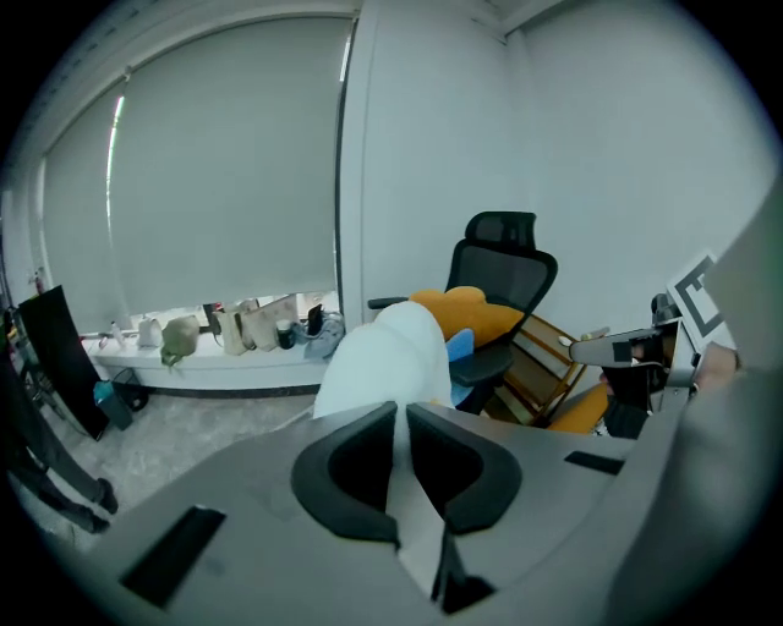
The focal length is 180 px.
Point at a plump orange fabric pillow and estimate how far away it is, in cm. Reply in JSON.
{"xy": [463, 307], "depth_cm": 43.0}
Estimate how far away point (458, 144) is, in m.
0.699
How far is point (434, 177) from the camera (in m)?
0.750
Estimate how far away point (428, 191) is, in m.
0.771
